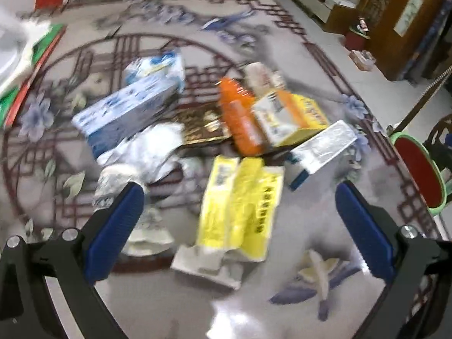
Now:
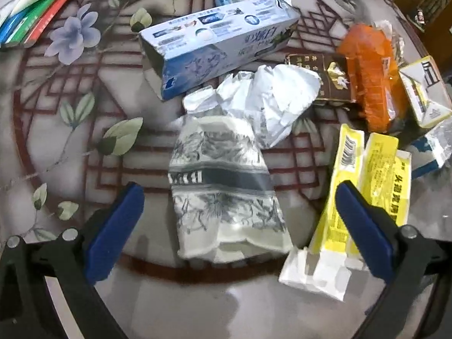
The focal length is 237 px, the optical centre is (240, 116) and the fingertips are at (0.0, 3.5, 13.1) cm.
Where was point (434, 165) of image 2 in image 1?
[306, 173]
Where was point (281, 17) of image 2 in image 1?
[162, 87]
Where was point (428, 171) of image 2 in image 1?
[306, 178]
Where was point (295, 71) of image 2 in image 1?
[166, 127]
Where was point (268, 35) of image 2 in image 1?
[155, 104]
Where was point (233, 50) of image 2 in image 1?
[132, 119]
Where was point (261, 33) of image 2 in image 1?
[148, 104]
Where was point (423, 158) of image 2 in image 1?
[294, 169]
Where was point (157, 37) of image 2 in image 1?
[81, 122]
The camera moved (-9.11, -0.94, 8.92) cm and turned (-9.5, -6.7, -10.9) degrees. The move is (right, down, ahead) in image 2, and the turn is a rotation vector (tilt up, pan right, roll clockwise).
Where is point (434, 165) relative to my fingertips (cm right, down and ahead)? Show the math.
Same point in image 1: (306, 173)
Lens distortion: too large to triangulate
Depth ~ 16.7 cm
Right of the camera ~ 18.7 cm
Down from the camera ~ 4.7 cm
From the fingertips = (right, down, depth) - fingertips = (18.7, 4.7, 16.7) - (0.0, 3.5, 13.1) = (18.7, 1.2, 3.6) cm
Between the fingers? no
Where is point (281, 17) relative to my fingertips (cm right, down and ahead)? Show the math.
Same point in image 1: (162, 87)
Lens distortion: too large to triangulate
Depth ~ 20.5 cm
Right of the camera ~ 3.8 cm
Down from the camera ~ -9.3 cm
From the fingertips = (right, down, depth) - fingertips = (3.8, -9.3, 20.5) - (0.0, 3.5, 13.1) = (3.8, -12.8, 7.4) cm
Between the fingers? no
